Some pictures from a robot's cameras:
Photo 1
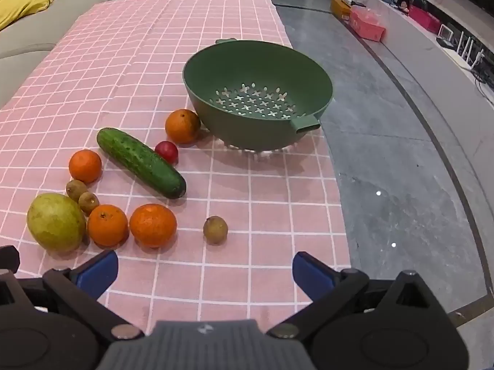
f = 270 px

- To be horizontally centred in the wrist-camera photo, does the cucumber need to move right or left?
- Right
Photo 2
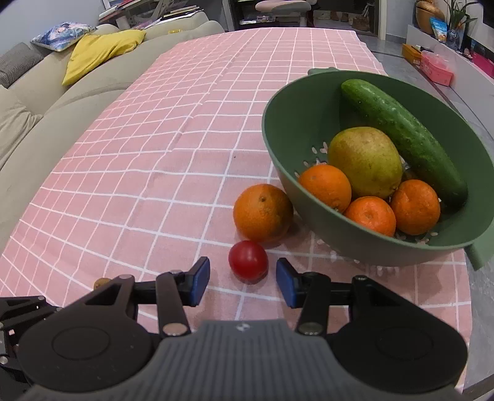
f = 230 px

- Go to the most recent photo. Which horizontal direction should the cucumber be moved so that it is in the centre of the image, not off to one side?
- Left
